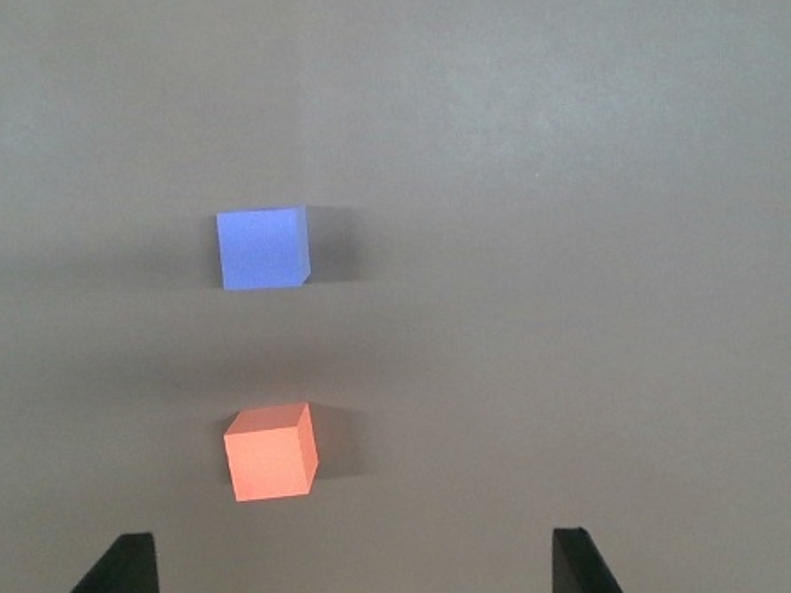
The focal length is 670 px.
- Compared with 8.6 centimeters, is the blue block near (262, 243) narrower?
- yep
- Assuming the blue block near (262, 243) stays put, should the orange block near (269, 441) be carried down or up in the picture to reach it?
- up
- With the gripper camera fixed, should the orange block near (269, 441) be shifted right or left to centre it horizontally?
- right
